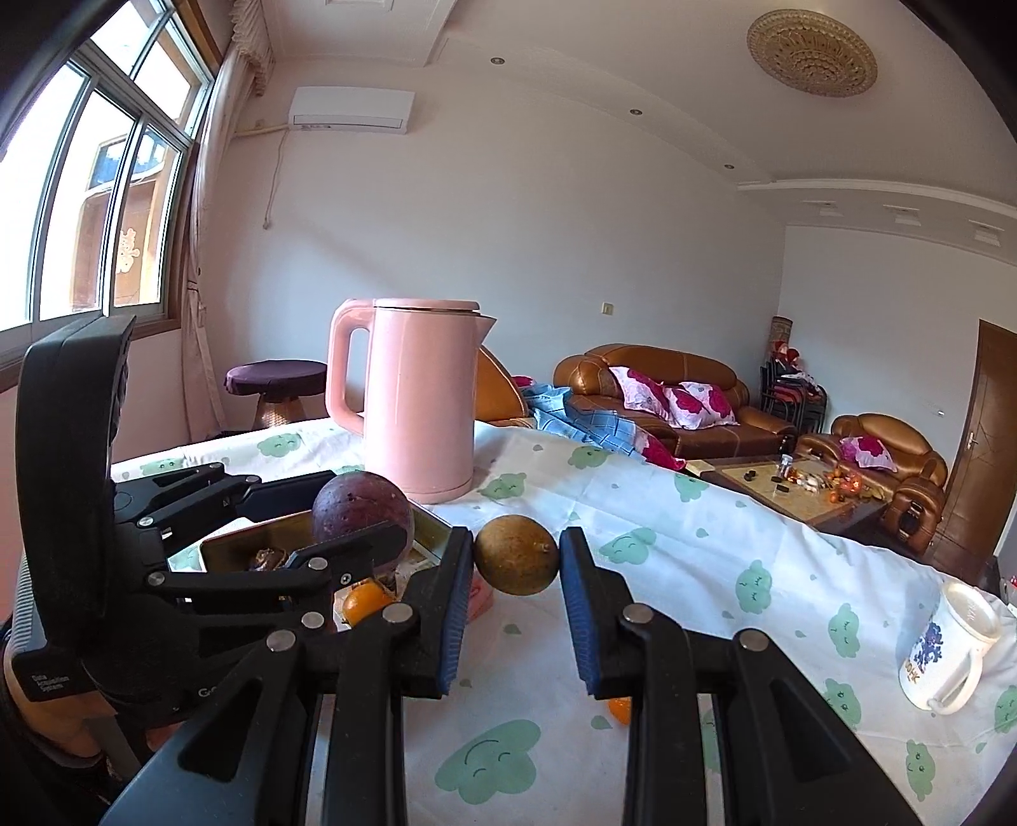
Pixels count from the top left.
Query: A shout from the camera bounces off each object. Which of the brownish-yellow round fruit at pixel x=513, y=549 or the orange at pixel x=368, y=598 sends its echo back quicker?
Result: the brownish-yellow round fruit
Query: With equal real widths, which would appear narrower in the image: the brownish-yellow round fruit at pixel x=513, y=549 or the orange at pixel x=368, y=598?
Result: the orange
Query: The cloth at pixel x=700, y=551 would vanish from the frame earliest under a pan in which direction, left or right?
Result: left
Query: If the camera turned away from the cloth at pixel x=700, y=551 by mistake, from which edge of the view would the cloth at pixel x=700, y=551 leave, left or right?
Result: right
